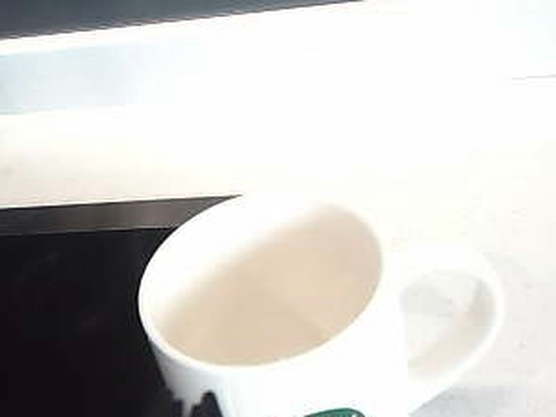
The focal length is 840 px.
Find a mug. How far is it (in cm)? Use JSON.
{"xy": [269, 297], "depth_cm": 32.1}
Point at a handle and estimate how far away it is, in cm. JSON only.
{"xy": [471, 334], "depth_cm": 32.3}
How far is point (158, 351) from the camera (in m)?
0.27
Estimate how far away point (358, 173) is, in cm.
46.5
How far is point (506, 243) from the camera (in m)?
0.40
